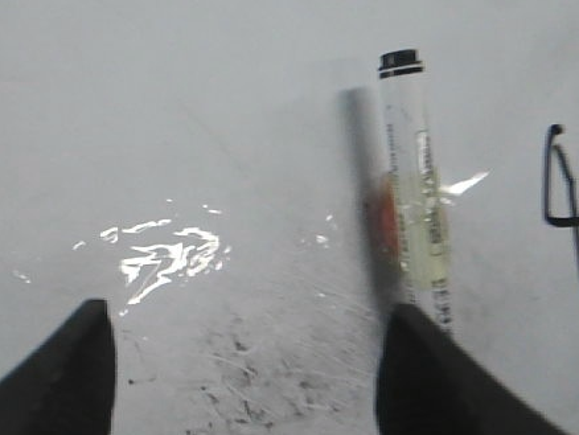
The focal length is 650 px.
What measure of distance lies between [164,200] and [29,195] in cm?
4.2

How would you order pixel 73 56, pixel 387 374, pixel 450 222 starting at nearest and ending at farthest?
1. pixel 387 374
2. pixel 73 56
3. pixel 450 222

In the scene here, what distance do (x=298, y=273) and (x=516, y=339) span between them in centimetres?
11.2

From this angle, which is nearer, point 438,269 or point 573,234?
point 438,269

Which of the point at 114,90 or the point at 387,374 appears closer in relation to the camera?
the point at 387,374

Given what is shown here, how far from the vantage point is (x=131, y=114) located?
0.21 meters

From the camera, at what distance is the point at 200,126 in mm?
218

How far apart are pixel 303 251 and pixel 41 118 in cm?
10.2

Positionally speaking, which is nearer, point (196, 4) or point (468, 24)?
point (196, 4)

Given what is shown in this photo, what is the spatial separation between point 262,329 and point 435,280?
0.07 meters

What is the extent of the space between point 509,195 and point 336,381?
113 mm

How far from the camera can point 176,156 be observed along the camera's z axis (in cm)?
21.4

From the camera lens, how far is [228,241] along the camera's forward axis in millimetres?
224

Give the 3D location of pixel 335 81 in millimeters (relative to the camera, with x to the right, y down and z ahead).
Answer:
(17, -51, 244)

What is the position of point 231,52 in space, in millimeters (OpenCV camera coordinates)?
(-20, -58, 223)

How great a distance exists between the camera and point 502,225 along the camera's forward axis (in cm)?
28.7

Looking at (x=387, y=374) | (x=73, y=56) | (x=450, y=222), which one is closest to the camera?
(x=387, y=374)

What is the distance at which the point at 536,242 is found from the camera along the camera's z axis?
29.7 cm

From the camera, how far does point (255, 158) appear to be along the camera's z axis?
22.9 cm

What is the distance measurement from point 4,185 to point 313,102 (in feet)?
0.37

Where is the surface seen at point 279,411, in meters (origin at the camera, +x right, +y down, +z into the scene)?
(-0.004, 0.067, 0.236)

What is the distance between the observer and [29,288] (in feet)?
0.63

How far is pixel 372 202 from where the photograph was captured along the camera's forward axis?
0.833ft
